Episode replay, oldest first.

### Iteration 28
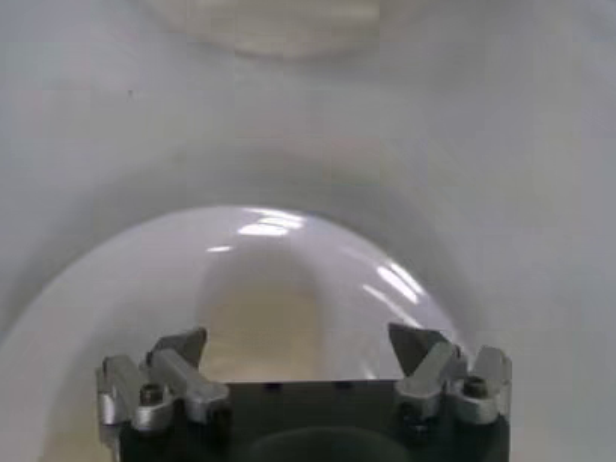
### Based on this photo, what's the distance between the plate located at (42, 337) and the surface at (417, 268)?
9.7 in

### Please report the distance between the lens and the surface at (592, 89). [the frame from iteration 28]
15.4 in

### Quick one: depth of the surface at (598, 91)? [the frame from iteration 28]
15.4 in


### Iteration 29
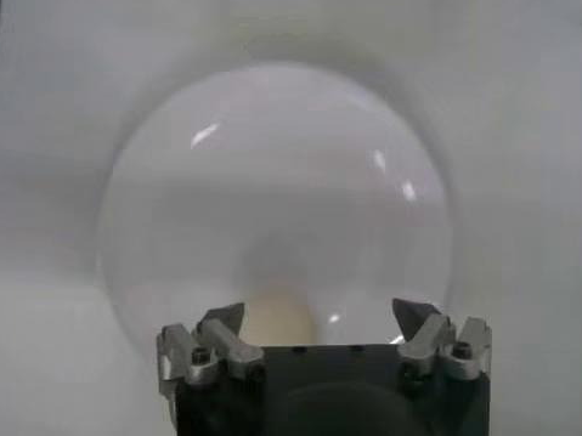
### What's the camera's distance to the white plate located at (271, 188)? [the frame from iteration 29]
15.0 in

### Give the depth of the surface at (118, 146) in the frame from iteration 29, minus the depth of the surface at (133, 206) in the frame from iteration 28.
2.1 in


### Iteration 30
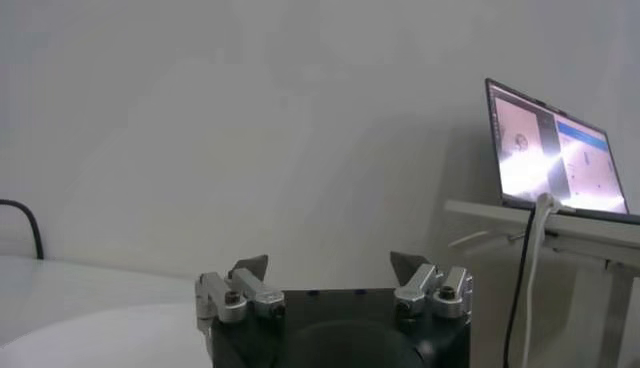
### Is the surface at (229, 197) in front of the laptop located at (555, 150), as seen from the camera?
yes

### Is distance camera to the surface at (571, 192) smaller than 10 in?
no

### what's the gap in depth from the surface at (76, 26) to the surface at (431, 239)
8.2 in

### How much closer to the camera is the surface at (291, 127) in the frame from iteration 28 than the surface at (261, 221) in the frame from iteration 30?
8.6 in


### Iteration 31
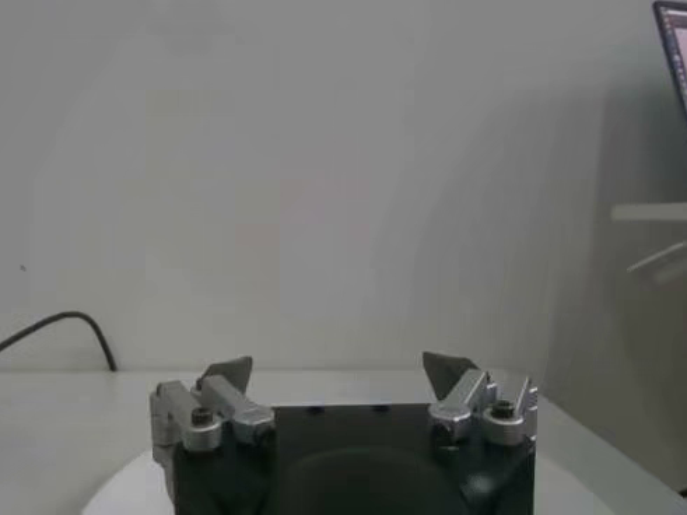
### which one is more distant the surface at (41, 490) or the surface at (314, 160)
the surface at (314, 160)

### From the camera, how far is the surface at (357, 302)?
24.0 in

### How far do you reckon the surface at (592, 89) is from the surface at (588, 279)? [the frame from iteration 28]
5.8 in

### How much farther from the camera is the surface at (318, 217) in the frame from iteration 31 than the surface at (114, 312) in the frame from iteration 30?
10.3 in

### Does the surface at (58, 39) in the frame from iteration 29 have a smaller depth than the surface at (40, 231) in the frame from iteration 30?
yes

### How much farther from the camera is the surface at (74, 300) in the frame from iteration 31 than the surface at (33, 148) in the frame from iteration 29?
7.1 in

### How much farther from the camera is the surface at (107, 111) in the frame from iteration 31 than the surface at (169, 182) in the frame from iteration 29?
6.9 in

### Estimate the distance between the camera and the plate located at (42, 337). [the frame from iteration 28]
11.3 in

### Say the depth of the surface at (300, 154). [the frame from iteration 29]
15.1 in

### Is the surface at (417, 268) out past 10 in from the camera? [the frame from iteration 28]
yes

